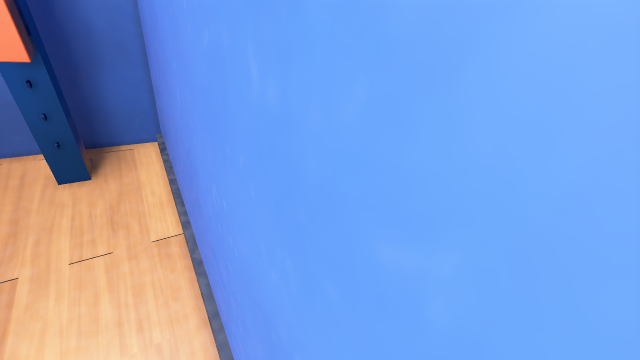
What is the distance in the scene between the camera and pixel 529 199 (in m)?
0.085

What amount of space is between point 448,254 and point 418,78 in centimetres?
7.3

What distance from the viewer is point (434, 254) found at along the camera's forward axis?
0.120m

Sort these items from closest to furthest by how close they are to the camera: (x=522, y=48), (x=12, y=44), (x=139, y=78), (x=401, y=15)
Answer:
(x=522, y=48)
(x=401, y=15)
(x=12, y=44)
(x=139, y=78)

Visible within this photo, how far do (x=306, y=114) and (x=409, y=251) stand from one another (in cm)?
11.0

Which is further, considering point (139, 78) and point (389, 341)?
point (139, 78)

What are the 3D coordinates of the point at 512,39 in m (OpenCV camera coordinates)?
(0.057, -0.041, 0.081)

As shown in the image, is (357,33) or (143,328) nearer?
(357,33)

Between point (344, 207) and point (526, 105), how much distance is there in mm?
108

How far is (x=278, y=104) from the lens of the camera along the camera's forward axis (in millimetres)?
221

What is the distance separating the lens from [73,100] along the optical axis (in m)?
1.304

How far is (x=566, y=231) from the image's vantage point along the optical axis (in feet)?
0.259

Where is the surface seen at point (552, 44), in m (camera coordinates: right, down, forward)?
(0.062, -0.036, 0.074)

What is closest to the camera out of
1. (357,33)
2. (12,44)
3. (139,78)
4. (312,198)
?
(357,33)

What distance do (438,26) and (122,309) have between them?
1180 mm

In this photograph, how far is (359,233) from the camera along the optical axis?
0.163m

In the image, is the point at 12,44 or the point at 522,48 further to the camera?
the point at 12,44

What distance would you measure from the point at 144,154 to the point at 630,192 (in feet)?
5.910

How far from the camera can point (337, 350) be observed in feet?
0.718

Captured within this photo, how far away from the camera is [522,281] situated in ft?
0.301

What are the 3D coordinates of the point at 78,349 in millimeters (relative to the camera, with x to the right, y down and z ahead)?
(-713, 501, 811)

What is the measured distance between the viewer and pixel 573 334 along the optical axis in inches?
3.25

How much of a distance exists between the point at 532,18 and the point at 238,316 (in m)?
0.655
